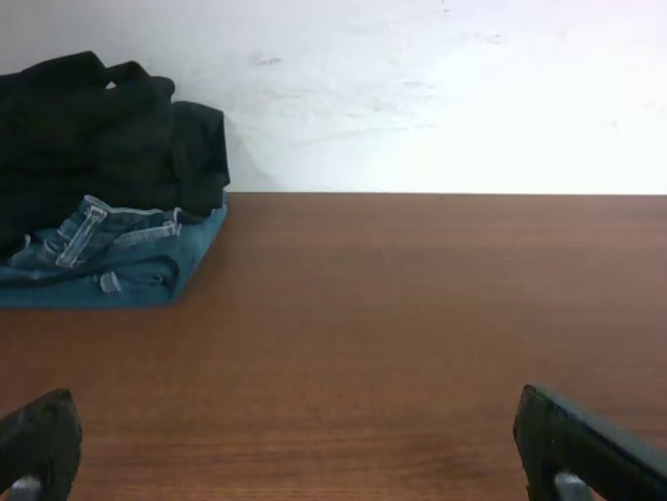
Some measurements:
Q1. From the camera's own point of view, is the cloth seen at <47, 134> toward its left or right?
A1. left

Q2. Right or left: which direction should I push the garment seen at <120, 256> to close its gap with the photo's centre line?
A2. right

Q3. Is the cloth seen at <47, 134> closer to the image's right edge than to its left edge?
A3. no

